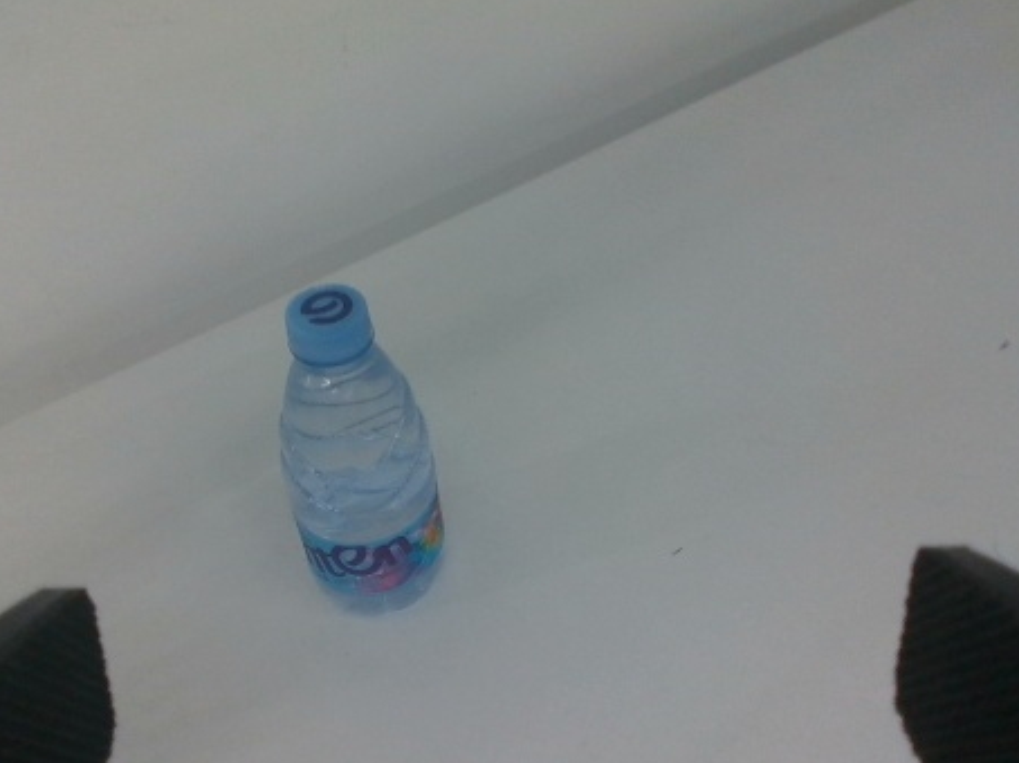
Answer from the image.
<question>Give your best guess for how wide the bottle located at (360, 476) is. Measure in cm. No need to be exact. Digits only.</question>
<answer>6</answer>
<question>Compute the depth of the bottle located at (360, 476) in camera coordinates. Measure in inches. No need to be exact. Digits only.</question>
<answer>16</answer>
